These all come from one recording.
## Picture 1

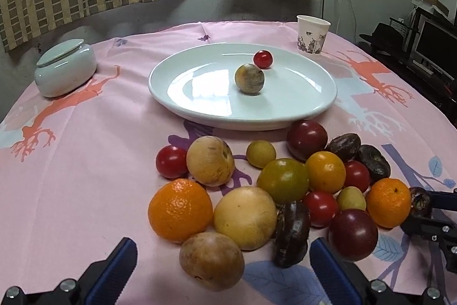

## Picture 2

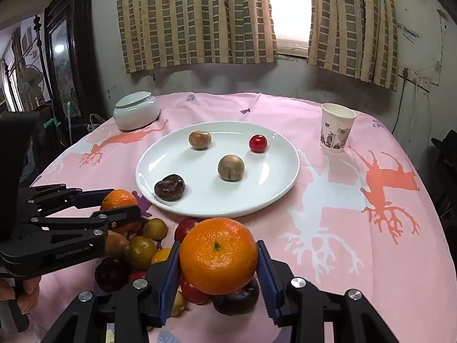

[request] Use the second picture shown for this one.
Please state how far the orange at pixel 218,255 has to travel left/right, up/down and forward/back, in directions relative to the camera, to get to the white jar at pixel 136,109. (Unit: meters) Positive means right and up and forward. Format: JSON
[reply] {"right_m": -0.220, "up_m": 0.257, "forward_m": 0.356}
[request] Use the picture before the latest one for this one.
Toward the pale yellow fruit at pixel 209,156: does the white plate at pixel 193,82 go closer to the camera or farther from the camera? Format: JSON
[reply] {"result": "closer"}
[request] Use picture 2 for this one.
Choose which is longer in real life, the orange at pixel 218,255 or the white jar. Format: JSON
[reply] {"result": "white jar"}
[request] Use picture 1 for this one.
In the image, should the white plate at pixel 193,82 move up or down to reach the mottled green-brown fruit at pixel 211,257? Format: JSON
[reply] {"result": "down"}
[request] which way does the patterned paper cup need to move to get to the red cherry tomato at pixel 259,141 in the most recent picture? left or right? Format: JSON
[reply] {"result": "left"}
